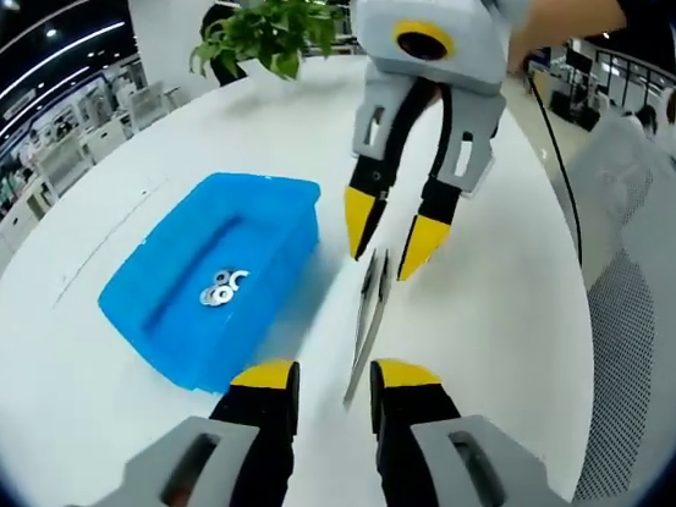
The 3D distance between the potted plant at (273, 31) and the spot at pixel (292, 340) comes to 62 cm.
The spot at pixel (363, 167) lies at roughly 16 cm from the camera.
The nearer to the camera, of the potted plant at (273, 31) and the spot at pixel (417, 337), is the spot at pixel (417, 337).
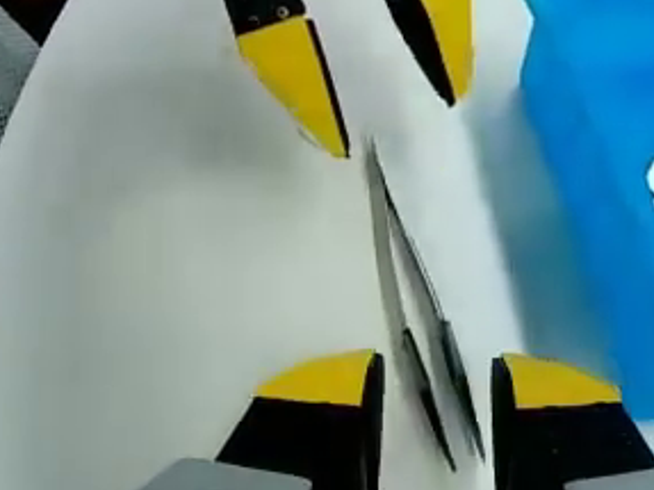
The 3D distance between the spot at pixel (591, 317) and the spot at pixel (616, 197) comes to 5 cm.
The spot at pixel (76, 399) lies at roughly 16 cm from the camera.
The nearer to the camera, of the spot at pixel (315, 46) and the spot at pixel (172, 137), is the spot at pixel (315, 46).
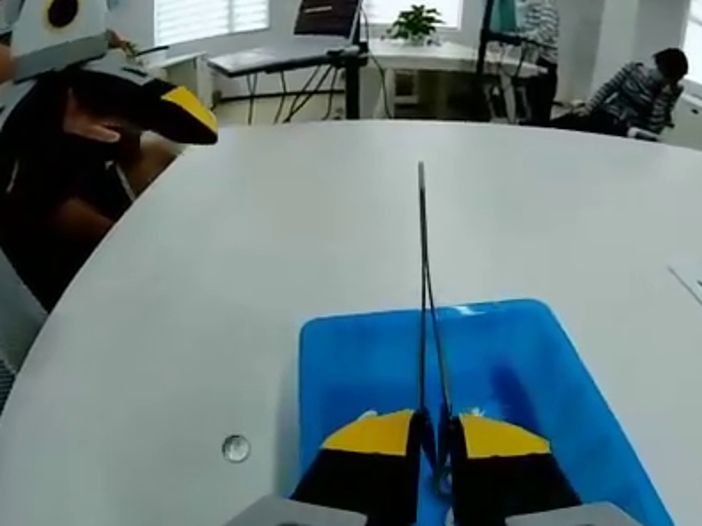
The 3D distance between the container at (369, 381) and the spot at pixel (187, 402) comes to 11 cm.
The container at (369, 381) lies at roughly 19 cm from the camera.
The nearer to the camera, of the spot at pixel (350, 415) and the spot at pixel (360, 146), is the spot at pixel (350, 415).
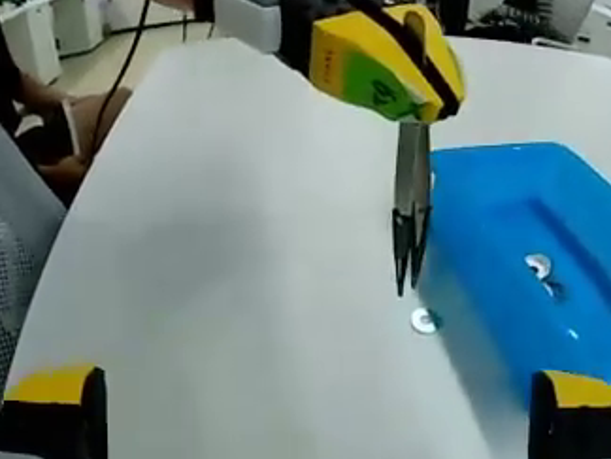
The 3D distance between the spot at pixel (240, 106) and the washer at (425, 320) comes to 31 cm.
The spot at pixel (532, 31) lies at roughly 170 cm from the camera.
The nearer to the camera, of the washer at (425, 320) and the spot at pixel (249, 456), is the spot at pixel (249, 456).
